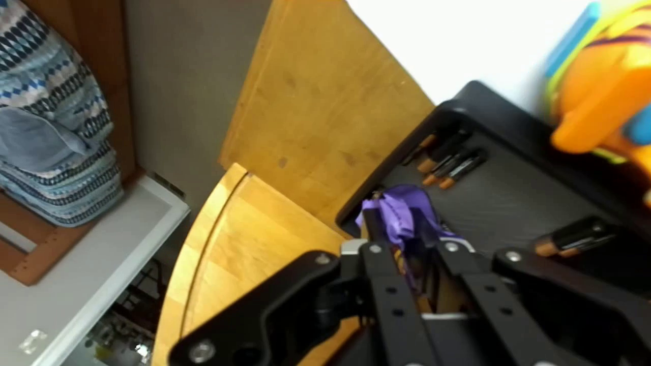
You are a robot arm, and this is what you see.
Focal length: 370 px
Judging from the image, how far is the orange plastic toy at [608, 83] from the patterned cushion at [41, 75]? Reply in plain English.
That's roughly 1615 millimeters.
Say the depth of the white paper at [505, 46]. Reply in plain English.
Looks like 198 millimeters.
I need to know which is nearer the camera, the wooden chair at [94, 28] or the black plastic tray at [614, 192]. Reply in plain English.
That would be the black plastic tray.
